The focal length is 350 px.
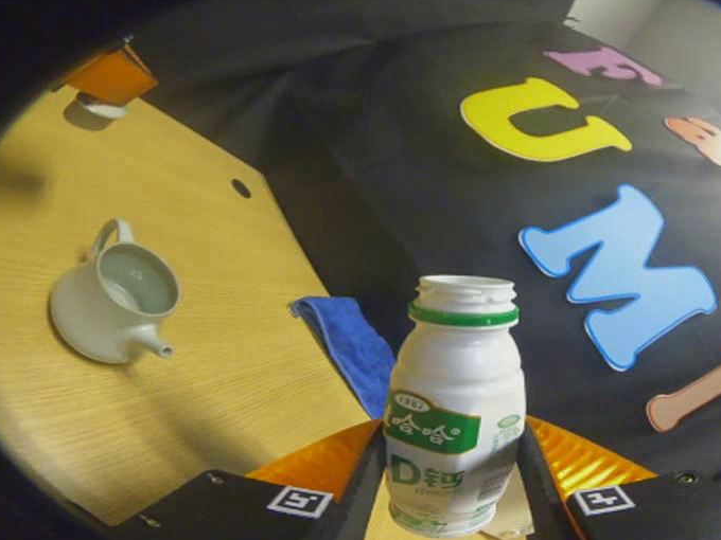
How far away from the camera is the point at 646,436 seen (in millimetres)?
384

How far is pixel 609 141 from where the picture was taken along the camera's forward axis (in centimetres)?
55.6

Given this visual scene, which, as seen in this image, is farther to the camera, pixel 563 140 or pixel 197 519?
pixel 563 140

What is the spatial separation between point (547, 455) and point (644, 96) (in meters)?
1.009

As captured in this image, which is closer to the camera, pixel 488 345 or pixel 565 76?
pixel 488 345

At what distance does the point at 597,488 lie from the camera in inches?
2.26

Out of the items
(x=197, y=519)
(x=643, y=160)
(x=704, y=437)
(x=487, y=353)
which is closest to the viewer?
(x=197, y=519)

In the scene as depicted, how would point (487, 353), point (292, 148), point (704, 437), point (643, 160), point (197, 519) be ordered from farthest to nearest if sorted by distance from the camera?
point (292, 148) → point (643, 160) → point (704, 437) → point (487, 353) → point (197, 519)

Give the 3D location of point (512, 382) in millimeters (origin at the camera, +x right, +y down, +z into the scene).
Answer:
(51, 43, 105)

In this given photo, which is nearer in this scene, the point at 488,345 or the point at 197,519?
the point at 197,519

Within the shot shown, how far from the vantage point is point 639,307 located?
451 millimetres

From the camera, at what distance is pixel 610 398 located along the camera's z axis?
1.412ft

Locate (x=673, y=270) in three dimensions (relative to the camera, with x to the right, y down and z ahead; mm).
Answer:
(553, -29, 443)

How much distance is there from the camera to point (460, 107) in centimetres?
69.1

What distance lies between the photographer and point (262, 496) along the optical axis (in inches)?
2.81

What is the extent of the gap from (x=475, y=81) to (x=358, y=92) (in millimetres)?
274

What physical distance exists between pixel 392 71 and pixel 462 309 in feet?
2.779

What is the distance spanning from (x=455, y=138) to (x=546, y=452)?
2.326 feet

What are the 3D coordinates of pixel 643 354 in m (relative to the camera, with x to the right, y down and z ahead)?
(0.471, 0.145, 0.429)

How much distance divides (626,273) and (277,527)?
636mm

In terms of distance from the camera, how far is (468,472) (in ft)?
0.334

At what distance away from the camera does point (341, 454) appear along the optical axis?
0.108 m

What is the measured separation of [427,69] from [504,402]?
34.34 inches
